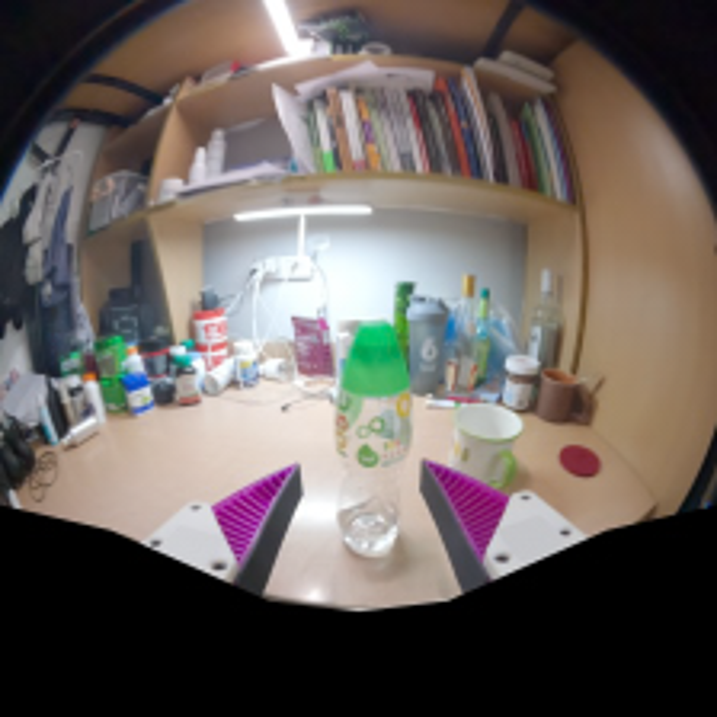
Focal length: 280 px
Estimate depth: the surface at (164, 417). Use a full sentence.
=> In this image, the depth of the surface at (164, 417) is roughly 47.7 centimetres.
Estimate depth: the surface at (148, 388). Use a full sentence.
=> In this image, the depth of the surface at (148, 388) is roughly 48.3 centimetres.
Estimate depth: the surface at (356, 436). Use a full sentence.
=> In this image, the depth of the surface at (356, 436) is roughly 20.0 centimetres.
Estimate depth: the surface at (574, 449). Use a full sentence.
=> In this image, the depth of the surface at (574, 449) is roughly 36.5 centimetres.
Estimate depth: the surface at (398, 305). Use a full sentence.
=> In this image, the depth of the surface at (398, 305) is roughly 65.3 centimetres.
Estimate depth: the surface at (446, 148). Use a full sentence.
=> In this image, the depth of the surface at (446, 148) is roughly 43.1 centimetres.
